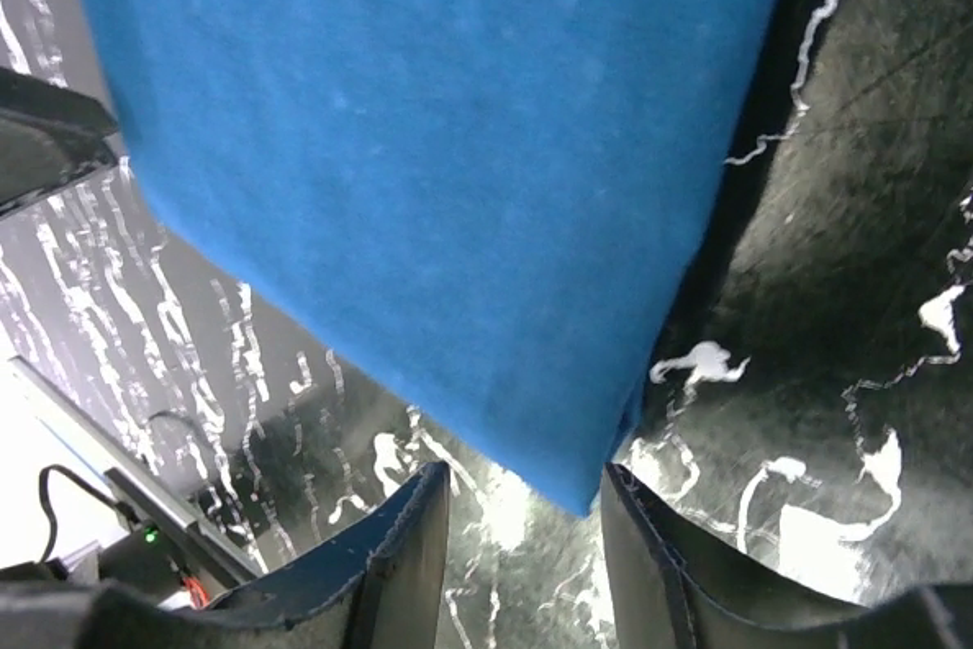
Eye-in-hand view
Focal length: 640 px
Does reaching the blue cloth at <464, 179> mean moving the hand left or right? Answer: Left
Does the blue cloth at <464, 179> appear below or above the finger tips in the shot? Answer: Above
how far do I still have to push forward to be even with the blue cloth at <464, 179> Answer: 4.4 cm
